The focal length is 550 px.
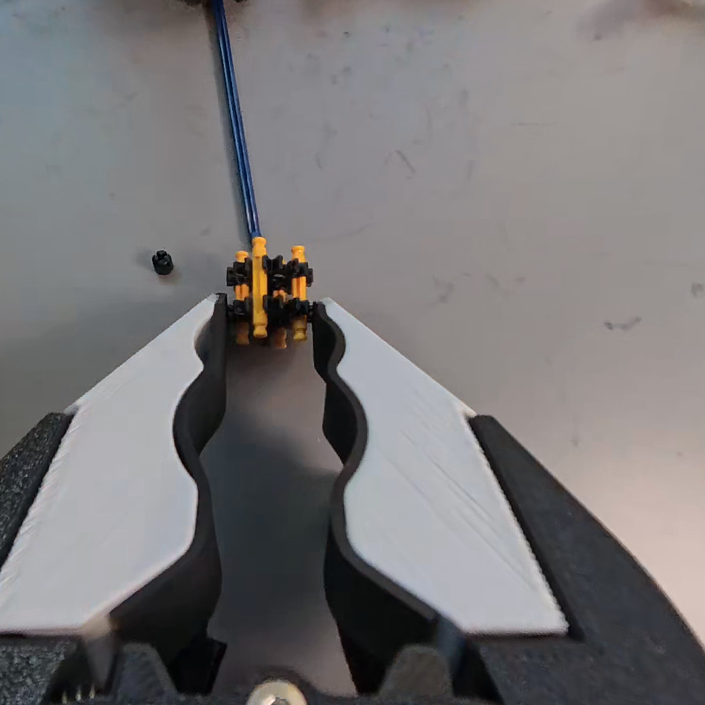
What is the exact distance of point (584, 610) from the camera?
0.227ft

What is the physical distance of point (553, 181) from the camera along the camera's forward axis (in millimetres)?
185

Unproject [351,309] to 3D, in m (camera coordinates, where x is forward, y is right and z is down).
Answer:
(0.161, -0.002, -0.012)

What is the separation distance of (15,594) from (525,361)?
5.64 inches

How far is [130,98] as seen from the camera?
0.160 m

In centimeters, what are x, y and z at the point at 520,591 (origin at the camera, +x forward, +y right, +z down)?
(7.0, 2.0, 3.0)

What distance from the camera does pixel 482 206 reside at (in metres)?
0.177

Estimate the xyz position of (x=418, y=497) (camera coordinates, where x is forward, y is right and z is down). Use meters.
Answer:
(0.082, 0.009, 0.021)

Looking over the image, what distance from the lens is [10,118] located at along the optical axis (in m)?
0.150

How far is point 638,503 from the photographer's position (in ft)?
0.546

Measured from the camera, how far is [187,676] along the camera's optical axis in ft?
0.421

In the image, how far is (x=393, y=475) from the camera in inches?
3.35

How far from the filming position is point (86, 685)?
0.059 meters
